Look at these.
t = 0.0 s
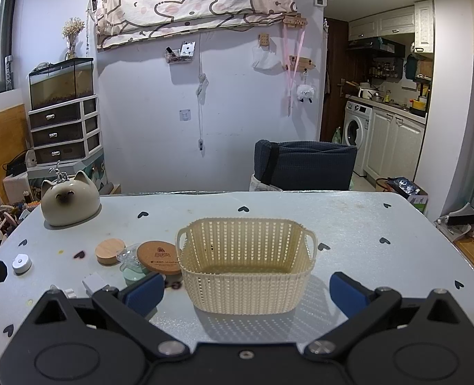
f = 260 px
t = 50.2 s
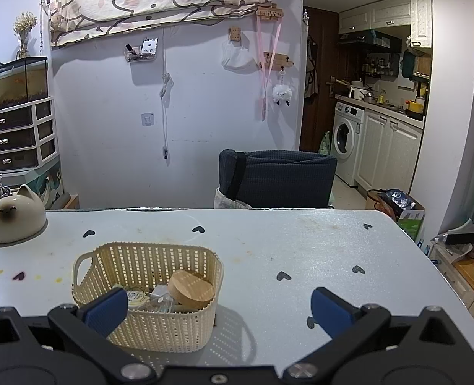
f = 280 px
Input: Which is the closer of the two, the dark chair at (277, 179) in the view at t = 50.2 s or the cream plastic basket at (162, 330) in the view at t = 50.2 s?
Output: That would be the cream plastic basket.
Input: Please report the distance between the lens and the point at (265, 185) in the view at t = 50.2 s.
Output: About 86.3 cm.
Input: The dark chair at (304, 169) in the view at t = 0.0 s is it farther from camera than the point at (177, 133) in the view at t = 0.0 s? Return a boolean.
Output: False
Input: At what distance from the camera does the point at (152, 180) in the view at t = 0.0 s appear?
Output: 133.7 cm, roughly.
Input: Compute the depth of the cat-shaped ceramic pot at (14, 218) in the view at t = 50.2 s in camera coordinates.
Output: The cat-shaped ceramic pot at (14, 218) in the view at t = 50.2 s sits about 50.6 cm away.
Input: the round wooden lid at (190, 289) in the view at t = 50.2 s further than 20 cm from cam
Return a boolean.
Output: True
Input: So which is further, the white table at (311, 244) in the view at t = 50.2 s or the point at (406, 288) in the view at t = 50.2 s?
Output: The white table at (311, 244) in the view at t = 50.2 s is further away.
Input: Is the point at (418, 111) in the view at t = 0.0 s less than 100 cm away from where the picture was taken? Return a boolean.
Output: False
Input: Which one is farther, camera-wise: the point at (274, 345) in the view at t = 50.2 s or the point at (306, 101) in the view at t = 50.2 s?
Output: The point at (306, 101) in the view at t = 50.2 s is more distant.
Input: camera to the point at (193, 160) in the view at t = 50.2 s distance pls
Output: The camera is 127.3 cm from the point at (193, 160) in the view at t = 50.2 s.
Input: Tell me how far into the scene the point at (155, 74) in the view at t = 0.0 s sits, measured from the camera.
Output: Looks like 109.8 cm.
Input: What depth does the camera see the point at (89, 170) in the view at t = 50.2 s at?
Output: The depth is 124.0 cm.
